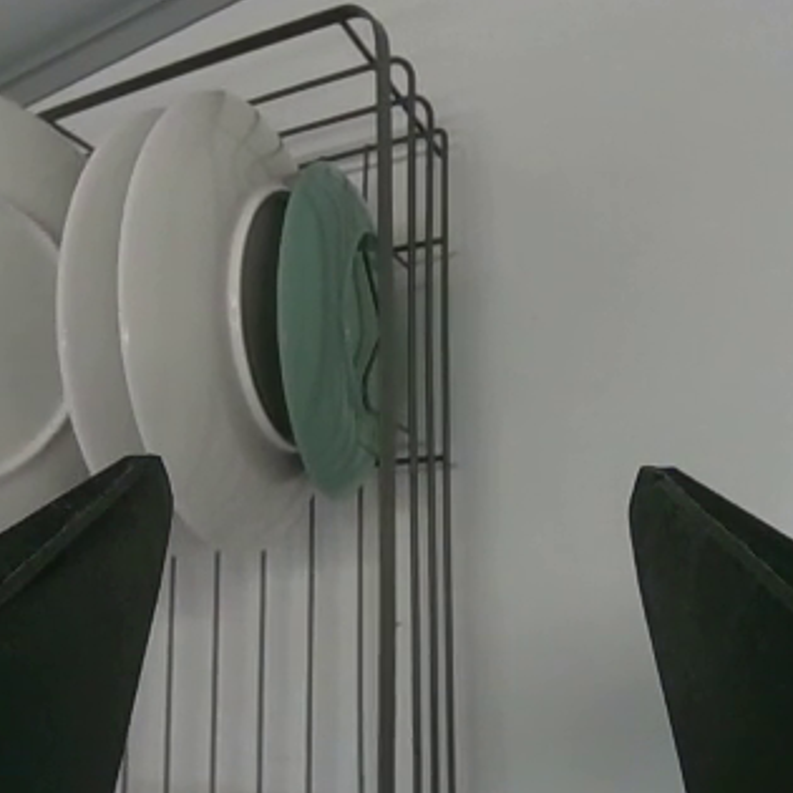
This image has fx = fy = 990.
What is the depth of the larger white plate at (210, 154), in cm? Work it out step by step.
Real size: about 18.2 cm
Edge pixels: (200, 94), (218, 544)
Size in pixels = sqrt((218 - 200)^2 + (544 - 94)^2) = 450 px
Distance = focal length * real size / size in pixels = 990 * 18.2 / 450 = 40.0 cm
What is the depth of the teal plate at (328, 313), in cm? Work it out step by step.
Real size: about 14.2 cm
Edge pixels: (328, 164), (328, 494)
Size in pixels = 494 - 164 = 330 px
Distance = focal length * real size / size in pixels = 990 * 14.2 / 330 = 42.6 cm
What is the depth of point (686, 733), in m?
0.123
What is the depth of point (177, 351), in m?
0.362
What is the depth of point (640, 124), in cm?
47.8
